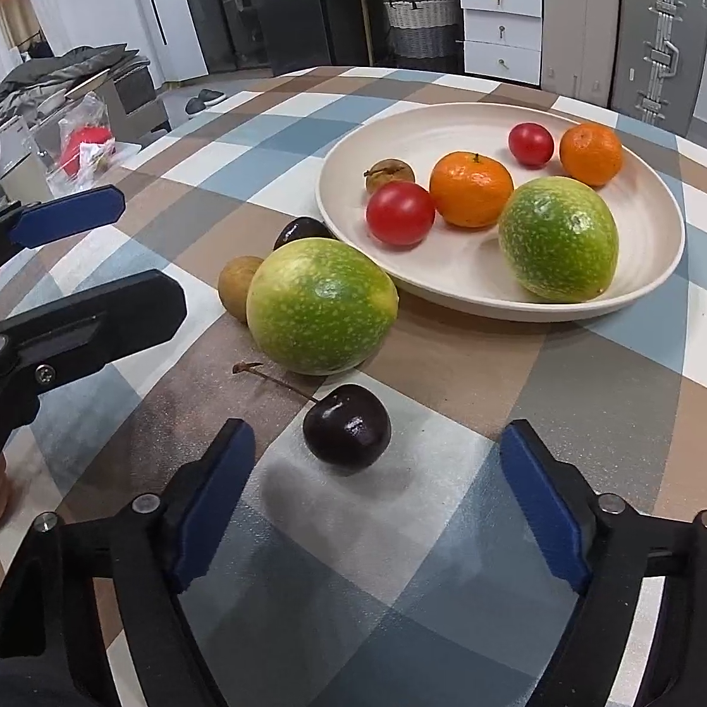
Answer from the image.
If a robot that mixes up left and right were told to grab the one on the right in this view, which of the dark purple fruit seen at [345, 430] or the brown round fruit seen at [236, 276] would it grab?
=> the brown round fruit
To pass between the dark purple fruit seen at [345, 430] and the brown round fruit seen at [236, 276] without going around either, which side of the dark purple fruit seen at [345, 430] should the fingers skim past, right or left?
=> left
